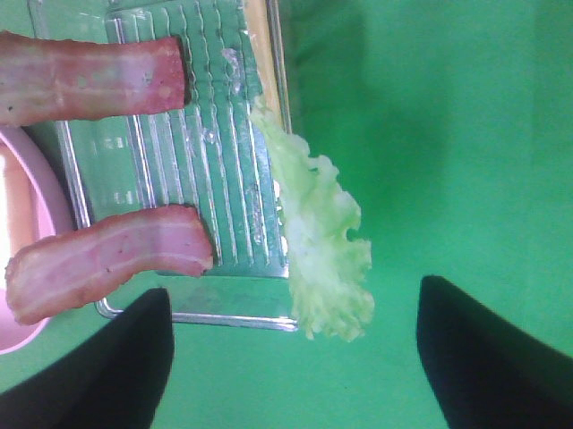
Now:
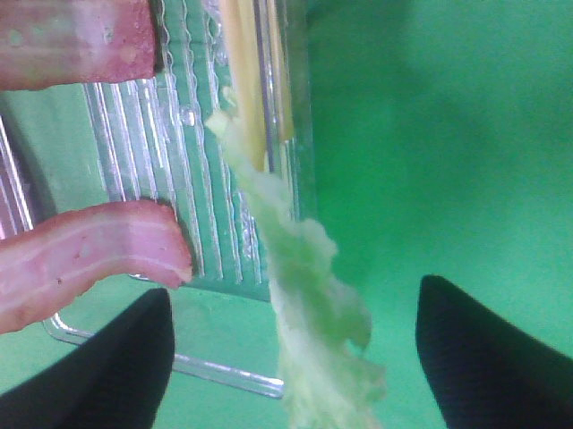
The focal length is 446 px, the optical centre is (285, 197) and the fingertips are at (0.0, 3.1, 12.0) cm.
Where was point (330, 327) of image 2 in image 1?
[336, 226]
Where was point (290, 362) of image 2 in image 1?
[304, 286]
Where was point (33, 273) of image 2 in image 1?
[90, 261]
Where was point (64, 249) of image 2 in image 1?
[112, 245]
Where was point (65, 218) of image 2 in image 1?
[113, 220]
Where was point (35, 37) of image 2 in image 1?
[94, 82]
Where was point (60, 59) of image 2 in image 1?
[111, 97]
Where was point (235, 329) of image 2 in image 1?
[252, 295]
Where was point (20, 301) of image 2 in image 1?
[81, 283]
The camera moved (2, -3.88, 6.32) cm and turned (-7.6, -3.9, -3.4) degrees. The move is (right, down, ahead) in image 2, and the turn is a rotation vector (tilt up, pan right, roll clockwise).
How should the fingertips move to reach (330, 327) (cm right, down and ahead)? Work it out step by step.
Match in image 1: (336, 226)
Lens distortion: small
Corrected for the turn = (336, 226) rotated by (7.6, 3.9, 3.4) degrees = (367, 171)
Disparity in y = 171 - 327 = -156 px
Pixels from centre = 171 - 197 = -26 px
Depth = (focal length × move down - pixels from centre × move ahead) / disparity = (446 × (-3.88) - (-26) × 6.32) / (-156) = (-1730.48 - (-164.32)) / (-156) = -1566.16 / (-156) = 10.0 cm
Right of the camera = (x - centre x) × depth / focal length = (330 - 285) × 10.0 / 446 = 1.0 cm
Down from the camera = (y - centre y) × depth / focal length = (327 - 197) × 10.0 / 446 = 2.9 cm
Offset = (right, down, depth) - fingertips = (1.0, 2.9, 10.0) - (0.0, 3.1, 12.0) = (1.0, -0.2, -2.0) cm
Between the fingers? yes
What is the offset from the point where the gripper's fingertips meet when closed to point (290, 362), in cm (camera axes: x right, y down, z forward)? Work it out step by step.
Match in image 1: (304, 286)
Lens distortion: small
Corrected for the turn = (304, 286) rotated by (7.6, 3.9, 3.4) degrees = (330, 228)
Disparity in y = 228 - 362 = -134 px
Pixels from centre = 228 - 197 = 31 px
Depth = (focal length × move down - pixels from centre × move ahead) / disparity = (446 × (-3.88) - 31 × 6.32) / (-134) = (-1730.48 - 195.92) / (-134) = -1926.4 / (-134) = 14.4 cm
Right of the camera = (x - centre x) × depth / focal length = (290 - 285) × 14.4 / 446 = 0.2 cm
Down from the camera = (y - centre y) × depth / focal length = (362 - 197) × 14.4 / 446 = 5.3 cm
Offset = (right, down, depth) - fingertips = (0.2, 5.3, 14.4) - (0.0, 3.1, 12.0) = (0.2, 2.2, 2.4) cm
Between the fingers? no
